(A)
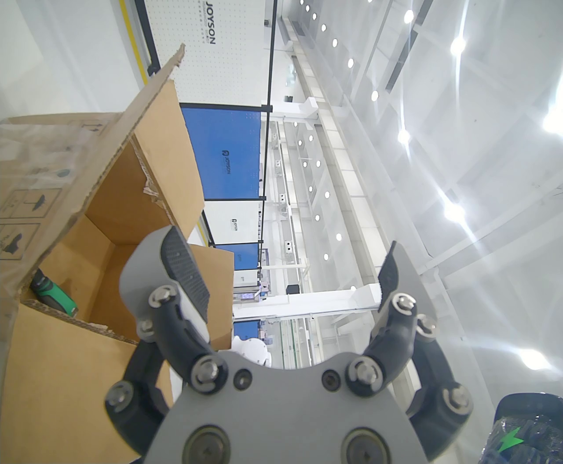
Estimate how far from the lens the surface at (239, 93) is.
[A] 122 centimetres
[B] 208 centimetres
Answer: [B]
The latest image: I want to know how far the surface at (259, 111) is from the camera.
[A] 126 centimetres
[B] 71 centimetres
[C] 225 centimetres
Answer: [C]
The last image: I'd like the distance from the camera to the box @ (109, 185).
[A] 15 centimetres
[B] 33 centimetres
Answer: [B]
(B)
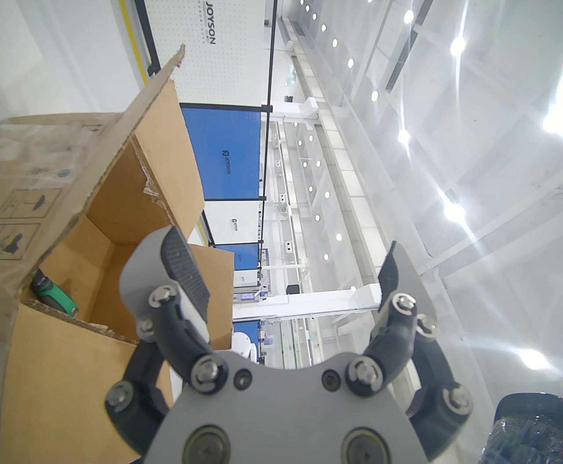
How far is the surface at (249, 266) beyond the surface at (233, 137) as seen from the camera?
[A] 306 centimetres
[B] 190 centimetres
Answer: [A]
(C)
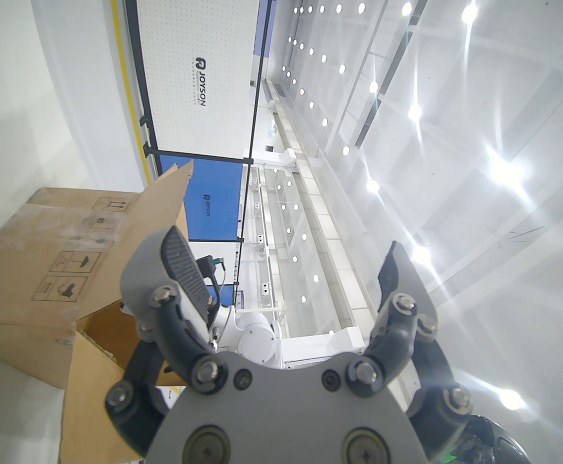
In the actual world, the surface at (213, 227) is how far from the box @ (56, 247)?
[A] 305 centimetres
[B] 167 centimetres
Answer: [A]
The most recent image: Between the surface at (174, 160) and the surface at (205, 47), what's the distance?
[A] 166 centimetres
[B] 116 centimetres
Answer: [B]
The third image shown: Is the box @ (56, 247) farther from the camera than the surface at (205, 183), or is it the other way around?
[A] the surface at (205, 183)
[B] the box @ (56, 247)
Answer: [A]
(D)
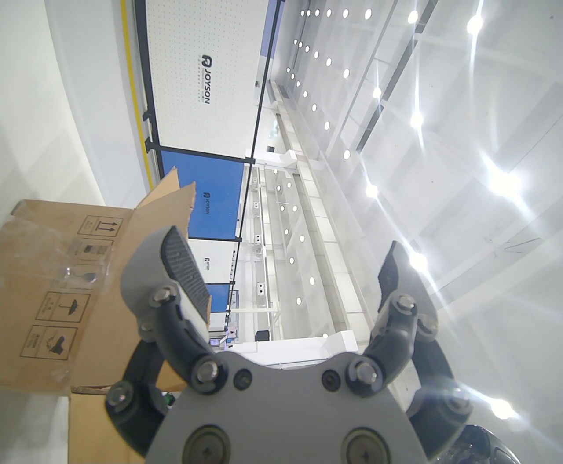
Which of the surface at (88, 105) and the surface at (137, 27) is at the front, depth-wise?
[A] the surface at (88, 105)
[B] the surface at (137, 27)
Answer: [A]
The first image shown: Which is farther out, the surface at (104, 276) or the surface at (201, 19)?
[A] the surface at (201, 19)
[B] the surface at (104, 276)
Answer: [A]
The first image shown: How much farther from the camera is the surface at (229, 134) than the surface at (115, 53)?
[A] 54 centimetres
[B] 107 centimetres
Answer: [B]
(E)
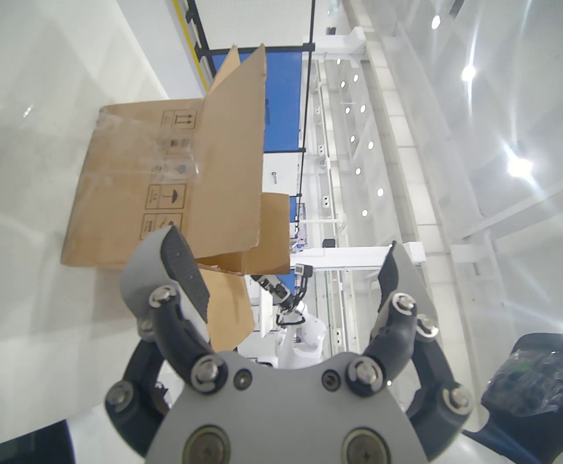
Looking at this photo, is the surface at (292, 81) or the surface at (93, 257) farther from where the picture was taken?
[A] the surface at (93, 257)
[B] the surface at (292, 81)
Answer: [B]
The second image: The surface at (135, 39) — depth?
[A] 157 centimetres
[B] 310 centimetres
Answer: [A]
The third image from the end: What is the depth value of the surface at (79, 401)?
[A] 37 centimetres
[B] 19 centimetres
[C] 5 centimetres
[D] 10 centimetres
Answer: [B]
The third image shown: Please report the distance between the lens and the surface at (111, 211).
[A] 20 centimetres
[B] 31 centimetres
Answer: [B]
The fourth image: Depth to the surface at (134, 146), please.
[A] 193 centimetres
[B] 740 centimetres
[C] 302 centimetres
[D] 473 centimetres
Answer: [A]
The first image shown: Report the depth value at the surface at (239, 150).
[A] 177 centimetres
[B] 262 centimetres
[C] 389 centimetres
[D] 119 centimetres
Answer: [B]
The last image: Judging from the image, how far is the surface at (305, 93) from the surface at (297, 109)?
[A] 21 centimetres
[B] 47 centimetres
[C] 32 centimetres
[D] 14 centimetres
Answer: [A]
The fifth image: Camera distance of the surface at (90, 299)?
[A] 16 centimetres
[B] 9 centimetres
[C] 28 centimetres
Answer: [C]
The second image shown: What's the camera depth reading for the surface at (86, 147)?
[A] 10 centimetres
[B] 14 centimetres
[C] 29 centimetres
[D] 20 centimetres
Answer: [D]
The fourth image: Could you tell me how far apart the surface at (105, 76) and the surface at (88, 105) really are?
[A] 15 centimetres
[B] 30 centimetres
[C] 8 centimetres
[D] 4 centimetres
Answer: [B]
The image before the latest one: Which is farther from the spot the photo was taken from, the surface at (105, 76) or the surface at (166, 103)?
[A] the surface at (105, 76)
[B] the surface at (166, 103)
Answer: [B]
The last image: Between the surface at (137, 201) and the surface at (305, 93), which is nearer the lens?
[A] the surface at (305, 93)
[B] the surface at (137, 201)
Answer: [B]
